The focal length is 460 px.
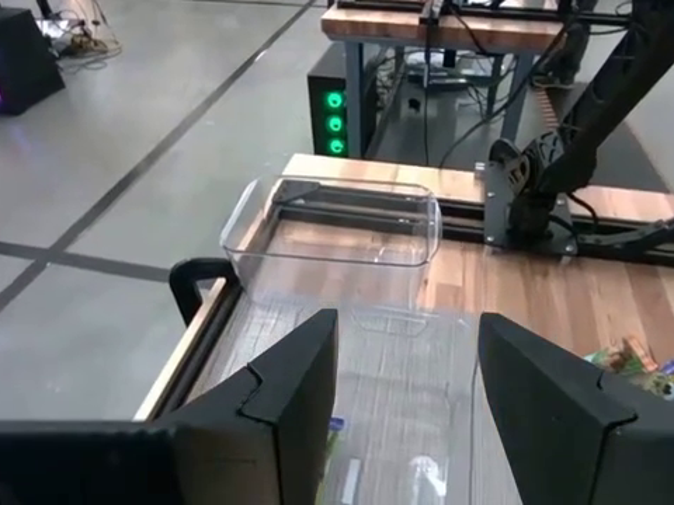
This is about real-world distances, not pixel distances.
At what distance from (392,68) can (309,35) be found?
1.583m

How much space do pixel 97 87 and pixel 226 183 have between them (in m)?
1.598

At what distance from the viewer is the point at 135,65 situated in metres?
3.508

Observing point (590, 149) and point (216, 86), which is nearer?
point (590, 149)

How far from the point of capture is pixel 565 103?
8.656 feet

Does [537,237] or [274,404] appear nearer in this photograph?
[274,404]

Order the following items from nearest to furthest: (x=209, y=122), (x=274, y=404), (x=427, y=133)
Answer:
(x=274, y=404)
(x=427, y=133)
(x=209, y=122)

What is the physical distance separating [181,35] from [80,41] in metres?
0.759

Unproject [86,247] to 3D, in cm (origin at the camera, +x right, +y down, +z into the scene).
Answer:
(-104.4, -2.0, 198.8)

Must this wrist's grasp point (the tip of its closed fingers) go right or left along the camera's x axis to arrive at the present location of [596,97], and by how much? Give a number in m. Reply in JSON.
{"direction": "right", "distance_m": 0.243}

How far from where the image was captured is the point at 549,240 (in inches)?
24.63

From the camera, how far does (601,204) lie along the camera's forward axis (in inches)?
27.38

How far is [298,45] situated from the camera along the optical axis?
12.444 ft

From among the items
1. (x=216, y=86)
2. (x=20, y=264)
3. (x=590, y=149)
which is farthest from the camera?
(x=216, y=86)

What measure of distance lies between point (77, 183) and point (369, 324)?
2279 mm

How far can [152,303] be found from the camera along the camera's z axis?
1.731 m

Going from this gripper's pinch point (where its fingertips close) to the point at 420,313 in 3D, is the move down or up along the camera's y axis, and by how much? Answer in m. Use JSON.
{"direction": "down", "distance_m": 0.057}

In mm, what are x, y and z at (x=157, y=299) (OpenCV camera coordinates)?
(-659, 175, 1742)

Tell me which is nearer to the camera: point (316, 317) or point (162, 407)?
point (316, 317)

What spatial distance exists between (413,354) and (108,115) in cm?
297.6

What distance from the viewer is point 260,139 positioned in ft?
8.673

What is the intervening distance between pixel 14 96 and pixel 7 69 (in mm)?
150

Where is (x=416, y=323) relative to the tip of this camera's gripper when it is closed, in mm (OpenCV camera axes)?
(79, 67, 444)

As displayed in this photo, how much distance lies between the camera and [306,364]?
77 mm

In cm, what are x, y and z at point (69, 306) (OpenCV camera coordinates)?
(-97.6, 19.9, 174.2)

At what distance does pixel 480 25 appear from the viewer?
150.7cm

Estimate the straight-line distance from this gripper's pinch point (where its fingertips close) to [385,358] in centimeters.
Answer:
42.2
